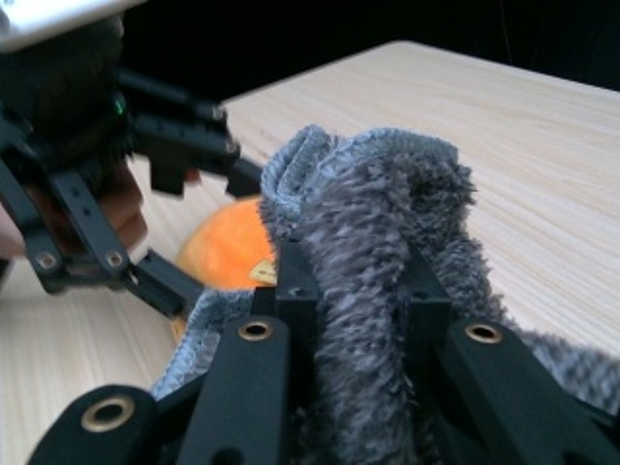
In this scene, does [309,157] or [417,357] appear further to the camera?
[309,157]

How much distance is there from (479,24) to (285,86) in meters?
1.05

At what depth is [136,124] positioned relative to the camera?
0.19m

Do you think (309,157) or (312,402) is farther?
(309,157)

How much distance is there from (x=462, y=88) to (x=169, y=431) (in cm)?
53.0

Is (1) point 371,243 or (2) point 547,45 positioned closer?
(1) point 371,243

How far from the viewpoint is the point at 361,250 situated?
78 mm

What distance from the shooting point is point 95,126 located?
0.602 feet

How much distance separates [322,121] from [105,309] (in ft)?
1.01

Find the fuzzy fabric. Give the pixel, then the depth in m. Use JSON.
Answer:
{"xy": [376, 241], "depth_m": 0.078}

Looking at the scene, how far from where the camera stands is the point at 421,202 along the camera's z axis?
0.306 ft

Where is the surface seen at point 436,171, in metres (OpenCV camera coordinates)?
(0.027, -0.013, 0.090)

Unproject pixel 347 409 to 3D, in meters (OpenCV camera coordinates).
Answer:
(0.006, 0.029, 0.069)

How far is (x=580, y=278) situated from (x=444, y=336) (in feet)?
0.78

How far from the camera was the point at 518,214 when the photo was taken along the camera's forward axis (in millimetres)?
316

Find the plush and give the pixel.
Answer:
(225, 250)

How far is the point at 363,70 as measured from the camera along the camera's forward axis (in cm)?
59.4

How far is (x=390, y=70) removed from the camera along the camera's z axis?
58.0 cm

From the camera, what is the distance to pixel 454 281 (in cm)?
9.4
